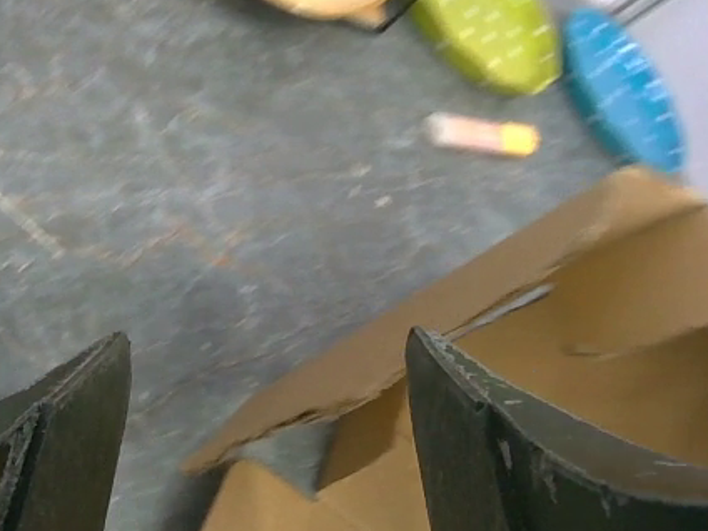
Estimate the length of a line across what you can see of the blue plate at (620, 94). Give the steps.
Physical span: about 18.8 cm
Edges: (570, 17), (671, 173)
Span in the image = sqrt((671 - 570)^2 + (173 - 17)^2) = 186 px
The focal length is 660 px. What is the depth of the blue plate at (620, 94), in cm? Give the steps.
Depth = focal length * physical span / span in the image = 660 * 18.8 / 186 = 66.7 cm
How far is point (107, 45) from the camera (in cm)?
33.1
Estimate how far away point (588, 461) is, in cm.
8.0
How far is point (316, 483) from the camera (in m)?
0.302
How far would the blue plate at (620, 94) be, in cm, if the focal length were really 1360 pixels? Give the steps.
Depth = focal length * physical span / span in the image = 1360 * 18.8 / 186 = 137.5 cm
